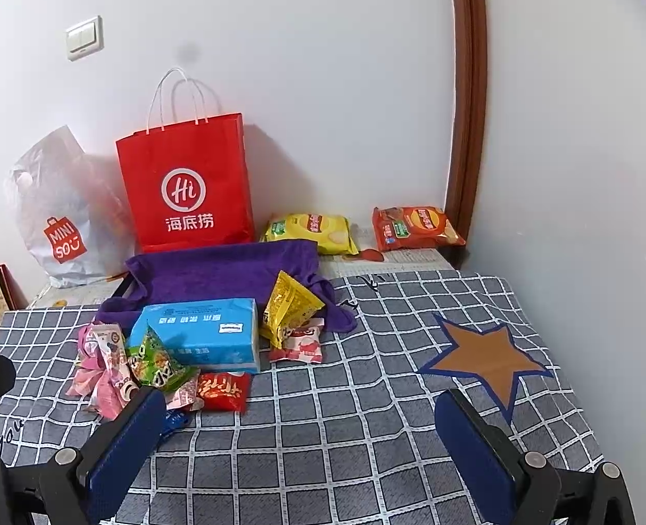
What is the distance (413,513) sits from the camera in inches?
7.75

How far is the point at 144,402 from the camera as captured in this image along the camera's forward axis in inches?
3.27

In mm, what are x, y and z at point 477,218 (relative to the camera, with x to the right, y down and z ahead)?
(359, -110, 674)

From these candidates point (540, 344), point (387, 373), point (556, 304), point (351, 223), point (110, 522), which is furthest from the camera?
point (351, 223)

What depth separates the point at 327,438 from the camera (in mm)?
268

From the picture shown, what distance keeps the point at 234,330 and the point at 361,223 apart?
0.471 meters

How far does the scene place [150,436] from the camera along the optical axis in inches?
3.18

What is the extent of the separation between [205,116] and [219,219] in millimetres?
221

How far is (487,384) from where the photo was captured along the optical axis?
0.315 m

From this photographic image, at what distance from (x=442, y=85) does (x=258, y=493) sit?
0.772 meters

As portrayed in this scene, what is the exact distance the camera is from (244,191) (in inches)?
21.25

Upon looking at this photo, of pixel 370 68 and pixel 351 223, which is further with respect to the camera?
pixel 351 223

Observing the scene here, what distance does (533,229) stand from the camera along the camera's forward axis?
48.7 cm

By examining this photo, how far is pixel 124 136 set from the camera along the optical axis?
20.95 inches

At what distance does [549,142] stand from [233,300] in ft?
1.842

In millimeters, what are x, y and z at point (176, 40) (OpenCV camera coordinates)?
(-269, -443, 457)

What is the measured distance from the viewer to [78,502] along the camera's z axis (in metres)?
0.037

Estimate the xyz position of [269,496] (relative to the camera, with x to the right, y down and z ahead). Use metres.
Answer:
(-0.043, 0.199, 0.214)

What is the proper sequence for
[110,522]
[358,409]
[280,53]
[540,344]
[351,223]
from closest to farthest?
[110,522]
[358,409]
[540,344]
[280,53]
[351,223]

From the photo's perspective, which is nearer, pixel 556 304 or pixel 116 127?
pixel 556 304

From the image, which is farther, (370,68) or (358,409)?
(370,68)

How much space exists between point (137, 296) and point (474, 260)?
71.2 cm

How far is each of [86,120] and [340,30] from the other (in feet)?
1.808
